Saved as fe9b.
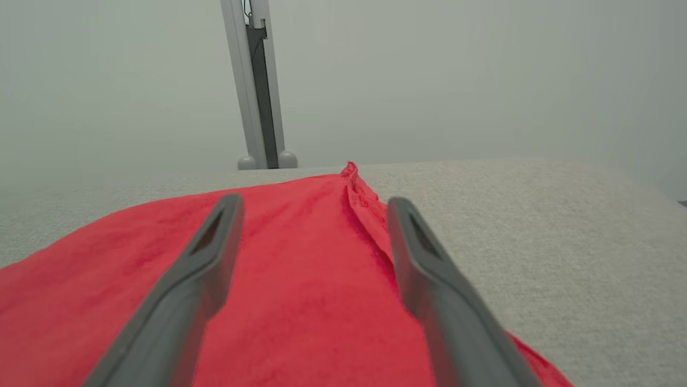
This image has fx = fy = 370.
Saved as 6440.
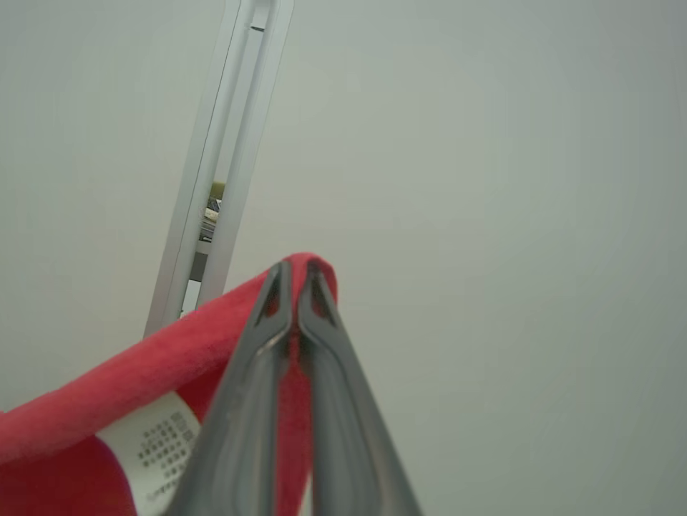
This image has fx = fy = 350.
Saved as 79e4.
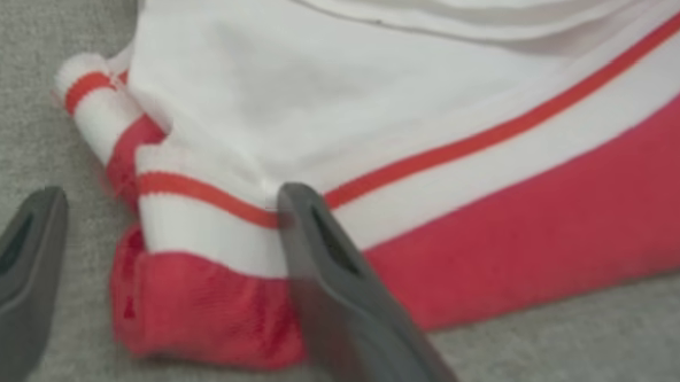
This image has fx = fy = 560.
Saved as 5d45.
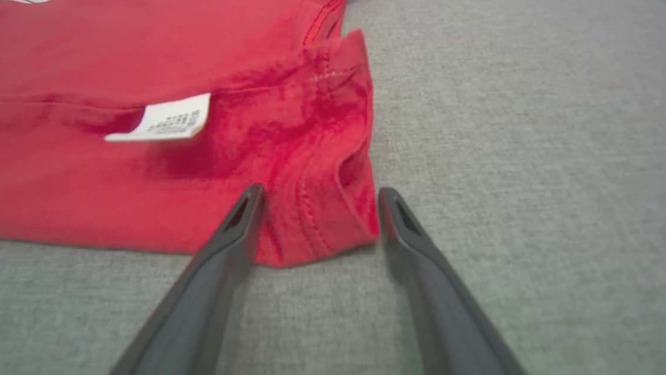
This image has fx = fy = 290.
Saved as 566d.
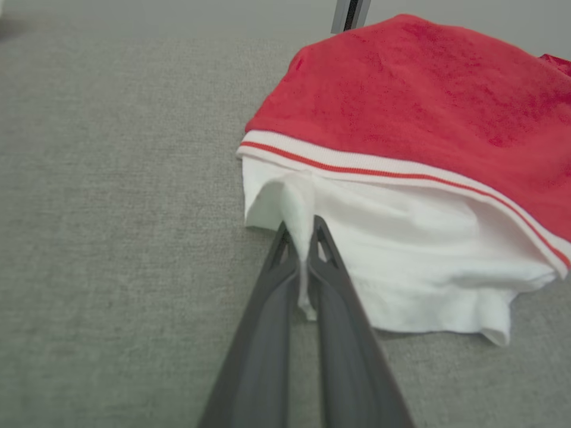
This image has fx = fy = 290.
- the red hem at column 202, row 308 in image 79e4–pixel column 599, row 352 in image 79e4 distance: 7.4 cm
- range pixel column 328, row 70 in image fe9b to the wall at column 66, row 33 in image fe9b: 48.5 cm
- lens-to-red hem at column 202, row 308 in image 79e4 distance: 8.5 cm
